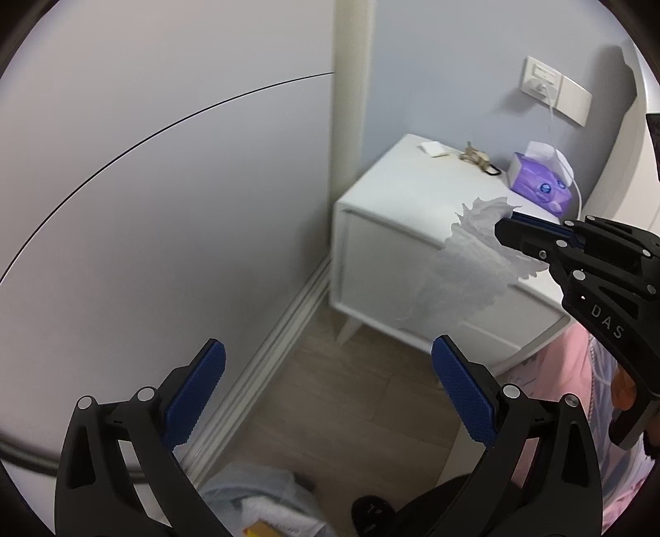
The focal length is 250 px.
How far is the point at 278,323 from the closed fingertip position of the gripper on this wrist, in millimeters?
565

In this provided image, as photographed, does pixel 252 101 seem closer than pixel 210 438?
Yes

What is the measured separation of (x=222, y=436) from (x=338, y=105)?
32.79 inches

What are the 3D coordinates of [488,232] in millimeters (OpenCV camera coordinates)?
(112, -27, 148)

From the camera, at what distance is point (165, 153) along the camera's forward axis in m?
0.202

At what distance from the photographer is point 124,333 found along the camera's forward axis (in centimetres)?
22.6

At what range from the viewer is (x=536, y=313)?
0.847 feet

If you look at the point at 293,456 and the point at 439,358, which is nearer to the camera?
the point at 439,358

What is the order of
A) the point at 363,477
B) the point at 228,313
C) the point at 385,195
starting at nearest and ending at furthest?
the point at 385,195, the point at 228,313, the point at 363,477

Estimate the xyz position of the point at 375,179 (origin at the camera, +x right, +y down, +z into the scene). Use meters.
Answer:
(0.075, -0.138, 0.359)

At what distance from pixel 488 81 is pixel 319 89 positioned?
34.1 centimetres

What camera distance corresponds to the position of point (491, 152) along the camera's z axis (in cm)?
42.6

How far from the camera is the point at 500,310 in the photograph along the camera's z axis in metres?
0.298

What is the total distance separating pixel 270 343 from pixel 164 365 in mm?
362

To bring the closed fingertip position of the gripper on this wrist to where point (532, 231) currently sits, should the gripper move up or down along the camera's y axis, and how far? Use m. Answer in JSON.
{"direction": "up", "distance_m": 0.059}

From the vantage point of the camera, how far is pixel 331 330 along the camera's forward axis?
77.9 cm

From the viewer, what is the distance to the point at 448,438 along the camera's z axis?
562 millimetres

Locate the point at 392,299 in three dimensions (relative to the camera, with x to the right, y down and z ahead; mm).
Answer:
(114, 45, 417)

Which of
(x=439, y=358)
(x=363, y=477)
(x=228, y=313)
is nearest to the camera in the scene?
(x=439, y=358)

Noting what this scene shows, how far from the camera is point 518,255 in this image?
0.134 metres

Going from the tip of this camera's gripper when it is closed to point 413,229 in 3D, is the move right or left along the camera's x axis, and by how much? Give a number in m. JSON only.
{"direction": "right", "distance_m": 0.107}

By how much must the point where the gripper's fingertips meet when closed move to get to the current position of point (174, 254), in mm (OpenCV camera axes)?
(-180, -57, 140)

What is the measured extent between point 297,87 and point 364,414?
763 mm

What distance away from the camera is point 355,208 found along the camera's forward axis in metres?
0.317

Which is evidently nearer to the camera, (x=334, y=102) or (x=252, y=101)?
(x=252, y=101)

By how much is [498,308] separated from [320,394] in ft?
1.742

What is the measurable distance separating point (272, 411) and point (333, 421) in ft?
0.564
